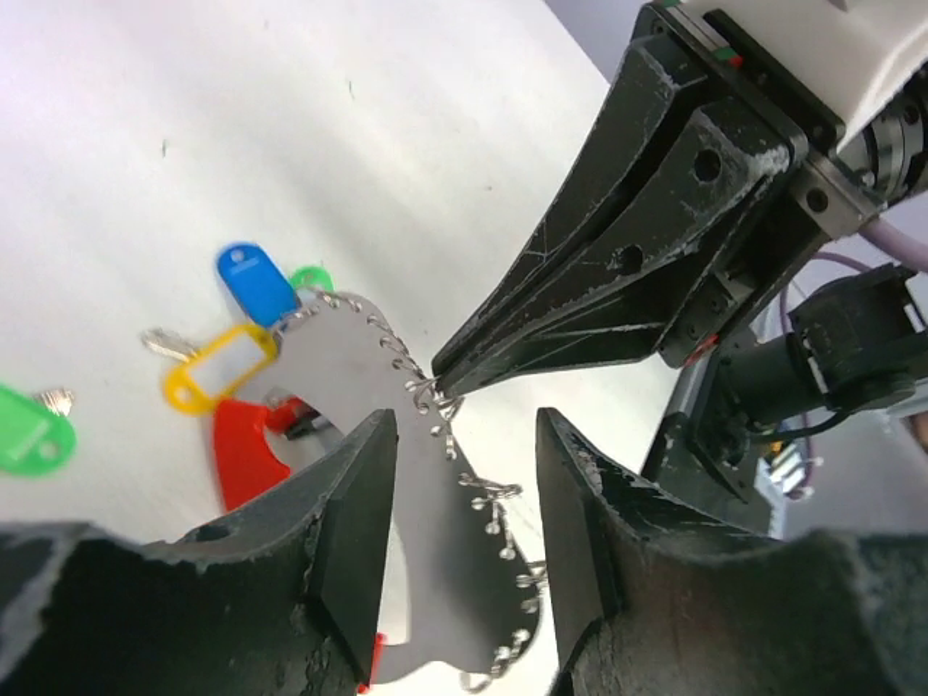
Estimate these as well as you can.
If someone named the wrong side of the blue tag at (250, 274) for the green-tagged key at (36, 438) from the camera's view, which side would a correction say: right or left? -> Left.
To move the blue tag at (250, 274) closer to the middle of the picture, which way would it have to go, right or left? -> Right.
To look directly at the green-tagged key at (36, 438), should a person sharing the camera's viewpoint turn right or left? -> Left.
